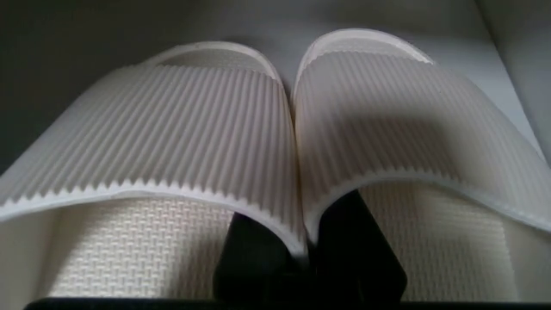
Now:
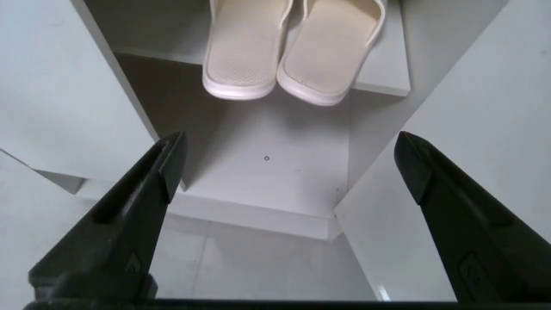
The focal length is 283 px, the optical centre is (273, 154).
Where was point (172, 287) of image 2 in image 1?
out of view
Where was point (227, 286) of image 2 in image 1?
out of view
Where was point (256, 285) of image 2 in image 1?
out of view
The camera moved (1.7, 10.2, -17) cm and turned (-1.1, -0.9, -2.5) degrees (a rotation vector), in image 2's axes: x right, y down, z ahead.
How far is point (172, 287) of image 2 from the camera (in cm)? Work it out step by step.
Match in image 1: out of view, so can't triangulate
Depth by eye ≈ 47.8 cm
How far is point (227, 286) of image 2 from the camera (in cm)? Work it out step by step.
Match in image 1: out of view, so can't triangulate
Depth by eye ≈ 47.2 cm
